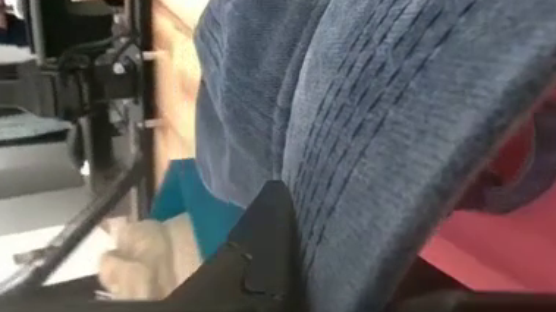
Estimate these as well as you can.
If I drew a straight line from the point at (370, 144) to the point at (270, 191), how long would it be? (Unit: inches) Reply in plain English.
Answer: distance from the point at (370, 144) to the point at (270, 191) is roughly 1.1 inches
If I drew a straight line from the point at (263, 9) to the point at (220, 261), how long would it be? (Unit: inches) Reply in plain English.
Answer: distance from the point at (263, 9) to the point at (220, 261) is roughly 3.1 inches
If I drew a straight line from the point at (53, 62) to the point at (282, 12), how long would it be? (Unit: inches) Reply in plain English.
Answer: distance from the point at (53, 62) to the point at (282, 12) is roughly 24.3 inches
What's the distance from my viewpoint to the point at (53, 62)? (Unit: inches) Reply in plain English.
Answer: From the viewpoint of this photo, the point at (53, 62) is 25.3 inches away.
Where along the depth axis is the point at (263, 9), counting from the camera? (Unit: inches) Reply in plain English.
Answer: The camera sees the point at (263, 9) at a depth of 4.9 inches.
